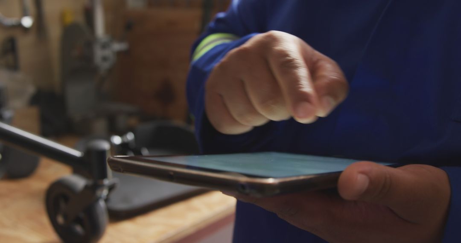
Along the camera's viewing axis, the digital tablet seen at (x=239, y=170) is 0.474 m out.
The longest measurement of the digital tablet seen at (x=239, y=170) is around 0.220 m.
